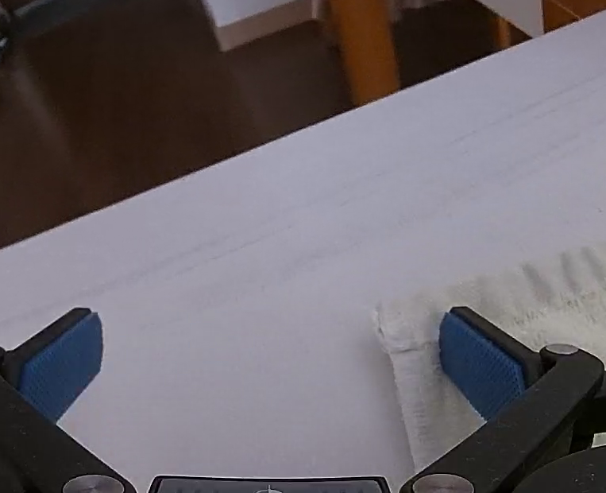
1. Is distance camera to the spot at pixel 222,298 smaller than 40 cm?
Yes
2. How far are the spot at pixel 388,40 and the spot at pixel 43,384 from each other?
Somewhere around 951 mm.
